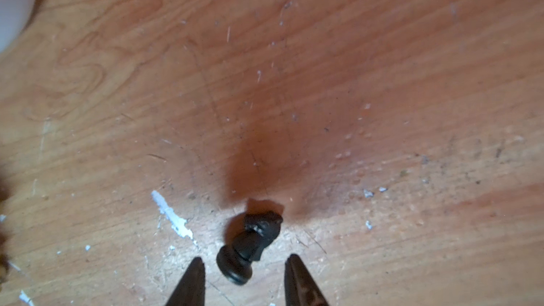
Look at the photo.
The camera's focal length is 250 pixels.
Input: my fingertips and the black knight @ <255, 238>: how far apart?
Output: The gap is 15 millimeters.
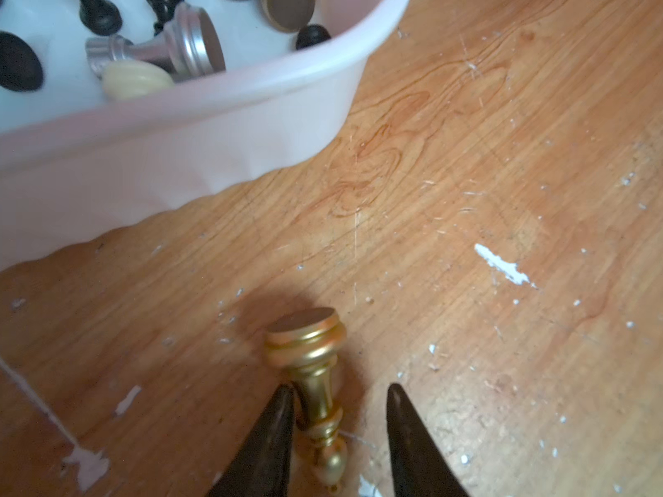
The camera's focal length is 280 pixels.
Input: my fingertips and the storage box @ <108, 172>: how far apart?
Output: The gap is 92 millimeters.
